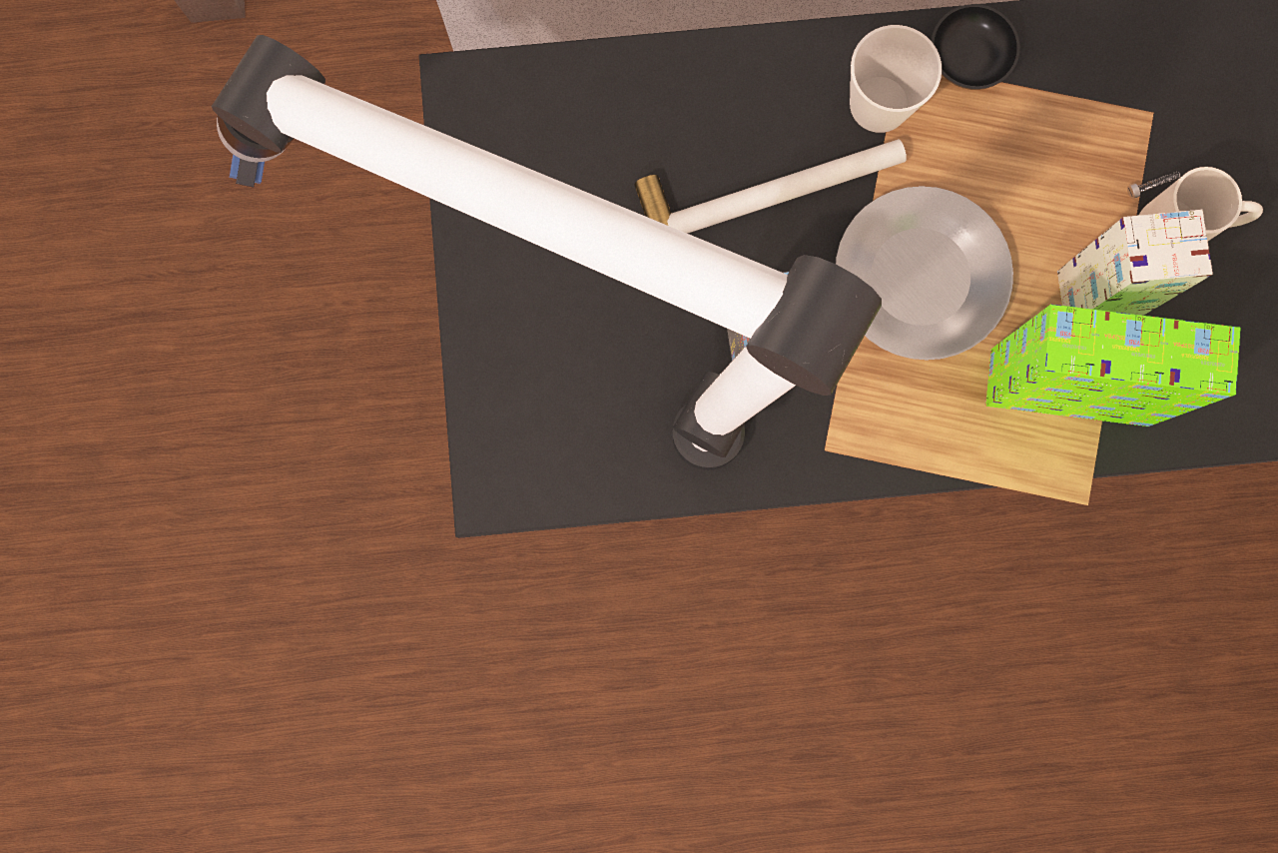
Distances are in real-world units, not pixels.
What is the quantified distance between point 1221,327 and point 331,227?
1.60 m

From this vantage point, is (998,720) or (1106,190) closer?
(1106,190)

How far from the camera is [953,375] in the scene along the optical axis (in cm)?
142.2

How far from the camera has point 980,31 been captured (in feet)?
4.81

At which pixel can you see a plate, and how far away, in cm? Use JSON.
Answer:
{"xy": [930, 271], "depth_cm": 143.3}

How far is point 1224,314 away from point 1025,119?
29.1cm

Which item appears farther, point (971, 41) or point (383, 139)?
point (971, 41)

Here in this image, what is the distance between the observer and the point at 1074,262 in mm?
1379

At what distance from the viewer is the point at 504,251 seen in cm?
144.2

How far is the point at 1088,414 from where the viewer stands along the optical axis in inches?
54.60

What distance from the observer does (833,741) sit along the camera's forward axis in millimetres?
2271

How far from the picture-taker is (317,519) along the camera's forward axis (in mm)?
2321

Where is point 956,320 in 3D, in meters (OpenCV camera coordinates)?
(0.329, -0.110, 1.423)

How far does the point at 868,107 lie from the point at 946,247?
171 millimetres

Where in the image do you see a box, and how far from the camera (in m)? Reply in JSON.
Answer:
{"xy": [1138, 264], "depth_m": 1.232}

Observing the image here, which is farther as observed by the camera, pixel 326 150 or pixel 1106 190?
pixel 1106 190

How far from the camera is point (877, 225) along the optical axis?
56.34 inches

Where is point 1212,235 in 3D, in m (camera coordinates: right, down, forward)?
(0.565, -0.188, 1.349)

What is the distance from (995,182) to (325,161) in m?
1.35
